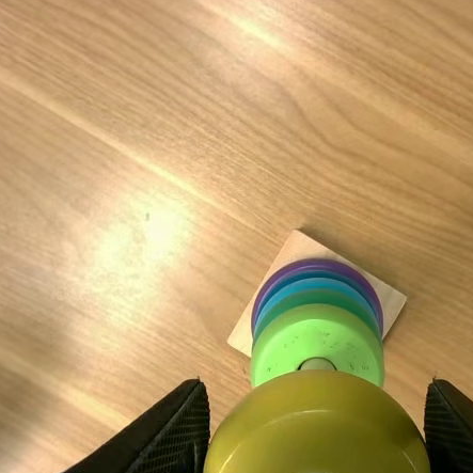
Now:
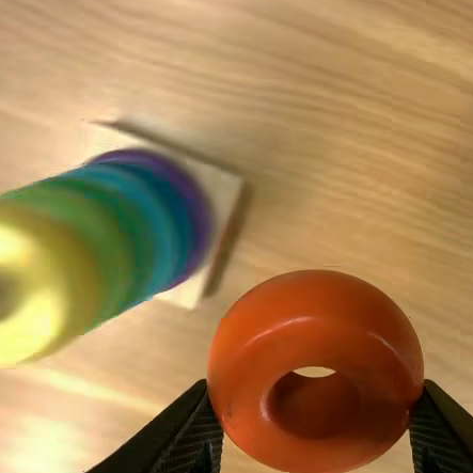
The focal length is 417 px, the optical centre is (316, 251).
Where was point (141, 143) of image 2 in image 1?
[331, 252]
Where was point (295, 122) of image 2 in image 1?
[455, 257]
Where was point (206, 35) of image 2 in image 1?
[398, 177]
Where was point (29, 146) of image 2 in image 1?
[223, 234]
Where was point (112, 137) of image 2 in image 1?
[310, 243]
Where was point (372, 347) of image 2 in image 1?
moved
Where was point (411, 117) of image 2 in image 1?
out of view
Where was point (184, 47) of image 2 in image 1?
[378, 182]
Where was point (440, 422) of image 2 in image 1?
on the gripper
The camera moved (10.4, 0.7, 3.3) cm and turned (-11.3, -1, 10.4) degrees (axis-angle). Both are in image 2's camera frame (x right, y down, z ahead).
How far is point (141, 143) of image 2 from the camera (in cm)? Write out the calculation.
Same point in image 1: (331, 252)
Lens distortion: small
With the camera's turn undone = (331, 252) rotated by (11.3, 1, -10.4) degrees = (331, 166)
Parallax in x = 331 - 141 = 190 px
Pixels from centre = 331 - 316 = 15 px
Depth = (focal length * move right - pixels from centre * move ahead) / parallax = (417 * 10.4 - 15 * 3.3) / 190 = (4336.8 - 49.5) / 190 = 4287.3 / 190 = 22.6 cm
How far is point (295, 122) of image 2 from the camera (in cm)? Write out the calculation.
Same point in image 1: (455, 257)
Lens distortion: small
With the camera's turn undone = (455, 257) rotated by (11.3, 1, -10.4) degrees = (458, 147)
Parallax in x = 458 - 295 = 163 px
Pixels from centre = 458 - 316 = 142 px
Depth = (focal length * move right - pixels from centre * move ahead) / parallax = (417 * 10.4 - 142 * 3.3) / 163 = (4336.8 - 468.6) / 163 = 3868.2 / 163 = 23.7 cm
